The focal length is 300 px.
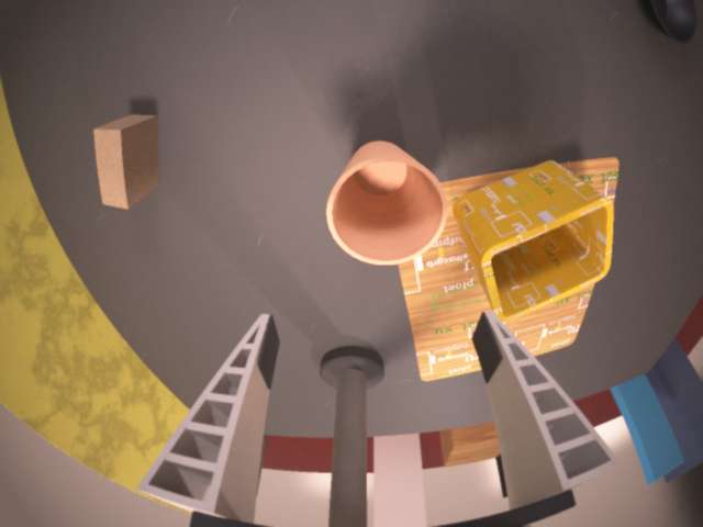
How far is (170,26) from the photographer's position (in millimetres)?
163

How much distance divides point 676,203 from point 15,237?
894mm

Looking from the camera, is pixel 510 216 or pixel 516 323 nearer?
pixel 510 216

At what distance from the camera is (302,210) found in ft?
0.884

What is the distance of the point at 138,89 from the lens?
19.3cm

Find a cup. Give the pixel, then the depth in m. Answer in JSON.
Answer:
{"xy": [386, 205], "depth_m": 0.242}

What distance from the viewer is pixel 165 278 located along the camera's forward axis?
32.5 cm

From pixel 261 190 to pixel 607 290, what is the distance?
468mm

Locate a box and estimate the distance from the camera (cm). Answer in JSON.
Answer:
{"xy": [126, 159], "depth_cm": 18.8}

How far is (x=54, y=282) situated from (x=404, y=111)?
50.3 centimetres

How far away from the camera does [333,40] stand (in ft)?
0.595

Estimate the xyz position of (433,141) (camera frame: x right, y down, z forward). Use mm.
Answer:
(68, -101, 227)

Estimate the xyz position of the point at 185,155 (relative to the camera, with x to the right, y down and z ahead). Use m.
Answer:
(-0.154, -0.100, 0.236)

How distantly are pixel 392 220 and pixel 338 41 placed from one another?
14.7cm

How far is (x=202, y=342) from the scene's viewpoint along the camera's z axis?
39.6 cm

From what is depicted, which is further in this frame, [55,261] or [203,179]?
[55,261]

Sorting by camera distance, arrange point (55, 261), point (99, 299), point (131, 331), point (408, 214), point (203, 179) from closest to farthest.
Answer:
1. point (408, 214)
2. point (203, 179)
3. point (55, 261)
4. point (99, 299)
5. point (131, 331)

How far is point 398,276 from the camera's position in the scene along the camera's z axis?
312 millimetres

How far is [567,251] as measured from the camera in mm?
239

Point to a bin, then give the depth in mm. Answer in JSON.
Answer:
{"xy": [545, 255], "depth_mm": 253}
